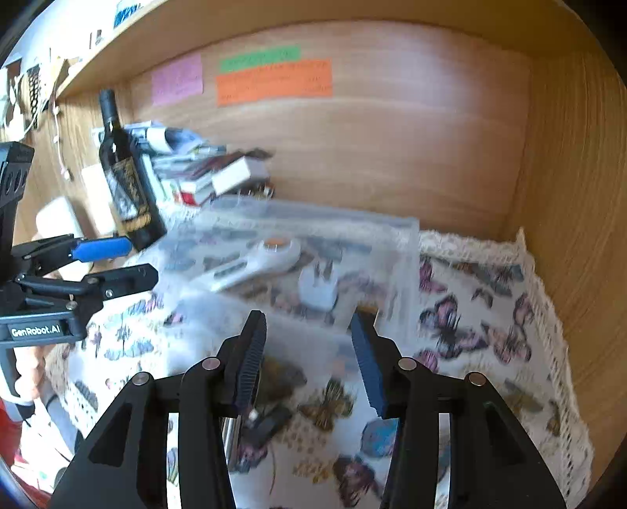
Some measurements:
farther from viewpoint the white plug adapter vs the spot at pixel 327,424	the white plug adapter
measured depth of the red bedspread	red bedspread not found
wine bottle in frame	yes
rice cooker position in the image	no rice cooker in view
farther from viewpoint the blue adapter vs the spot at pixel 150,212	no blue adapter visible
